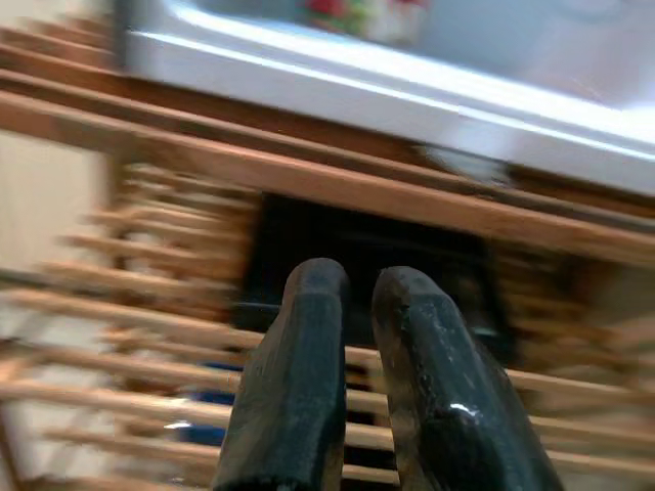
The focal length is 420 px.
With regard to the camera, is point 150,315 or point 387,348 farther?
point 150,315

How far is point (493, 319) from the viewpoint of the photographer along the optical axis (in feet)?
1.28

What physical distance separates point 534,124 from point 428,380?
0.25 metres

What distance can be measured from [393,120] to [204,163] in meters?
0.12

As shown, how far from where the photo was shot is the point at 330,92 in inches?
9.73

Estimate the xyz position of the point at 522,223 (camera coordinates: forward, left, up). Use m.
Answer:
(0.240, -0.114, 0.010)

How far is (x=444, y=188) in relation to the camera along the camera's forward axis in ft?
0.79

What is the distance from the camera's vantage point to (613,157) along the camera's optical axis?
10.56 inches

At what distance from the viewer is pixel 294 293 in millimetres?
77

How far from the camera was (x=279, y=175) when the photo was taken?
22.2 cm

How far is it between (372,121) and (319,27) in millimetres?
149

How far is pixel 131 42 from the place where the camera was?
22.9 centimetres

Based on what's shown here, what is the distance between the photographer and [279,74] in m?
0.24

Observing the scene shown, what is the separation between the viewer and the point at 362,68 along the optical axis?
24.4cm

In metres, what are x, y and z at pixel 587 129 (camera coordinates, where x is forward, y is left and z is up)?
(0.261, -0.166, 0.071)

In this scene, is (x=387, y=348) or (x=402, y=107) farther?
(x=402, y=107)

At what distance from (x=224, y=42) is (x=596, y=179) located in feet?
0.81

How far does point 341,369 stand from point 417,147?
0.22 metres

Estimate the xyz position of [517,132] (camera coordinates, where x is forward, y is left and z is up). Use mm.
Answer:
(259, -120, 68)

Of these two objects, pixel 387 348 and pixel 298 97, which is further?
pixel 298 97

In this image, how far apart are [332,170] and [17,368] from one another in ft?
0.83
